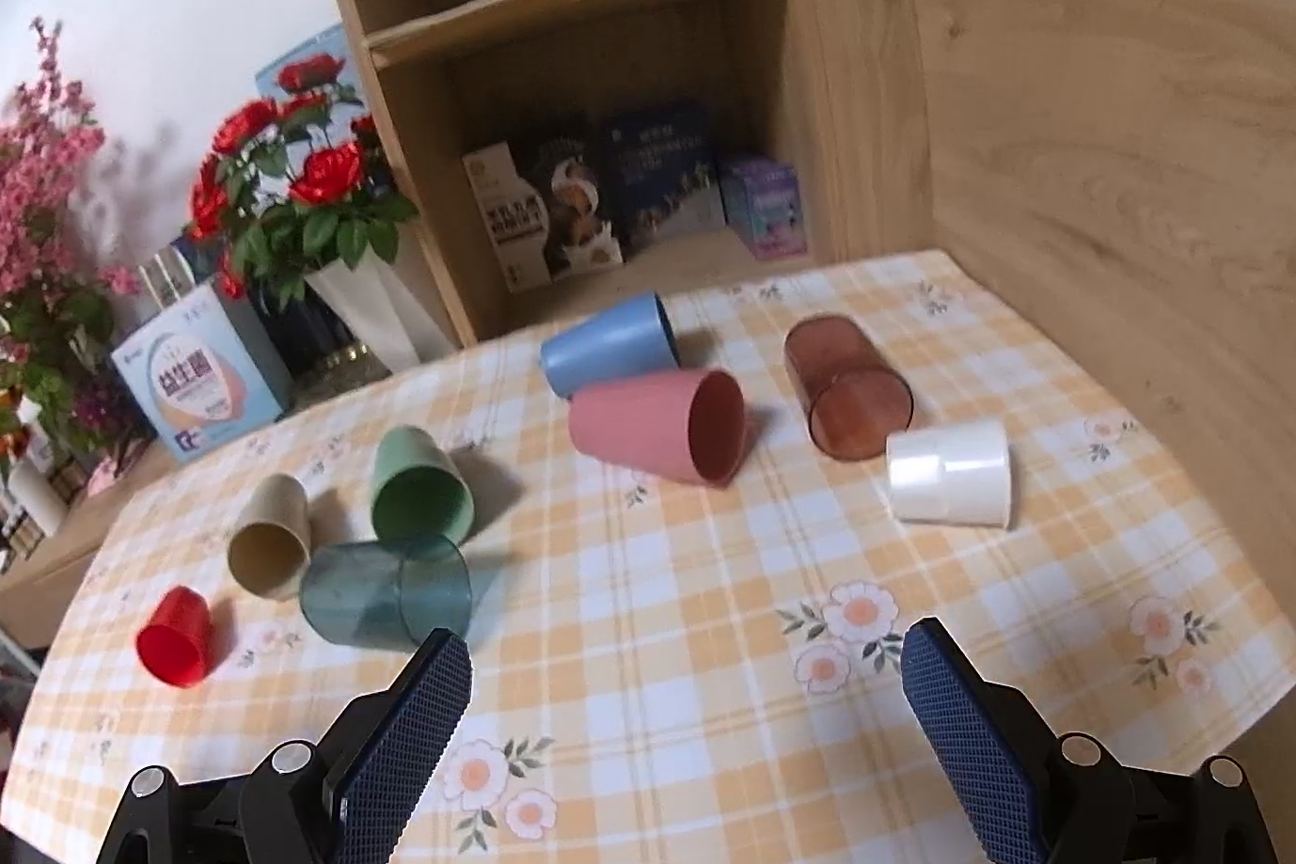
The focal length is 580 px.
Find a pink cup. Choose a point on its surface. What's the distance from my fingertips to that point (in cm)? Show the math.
Where the fingertips would meet: pixel (686, 642), depth ≈ 12.9 cm
Pink cup: pixel (671, 423), depth ≈ 33.5 cm
Ahead = object depth - fingertip depth = 33.5 - 12.9 = 20.6 cm
Right of the fingertips ≈ -0.7 cm
Down from the fingertips ≈ -7.0 cm
Distance = √(ahead² + right² + down²) = √(20.6² + (-0.7)² + (-7.0)²) = 21.8 cm
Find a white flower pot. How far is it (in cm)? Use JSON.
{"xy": [385, 317], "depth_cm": 58.7}
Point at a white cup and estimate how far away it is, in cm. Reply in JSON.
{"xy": [949, 474], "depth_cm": 28.0}
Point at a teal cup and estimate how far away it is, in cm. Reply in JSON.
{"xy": [379, 597], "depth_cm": 27.5}
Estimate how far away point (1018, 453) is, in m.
0.34
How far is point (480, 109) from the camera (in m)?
0.72
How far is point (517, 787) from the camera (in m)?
0.25
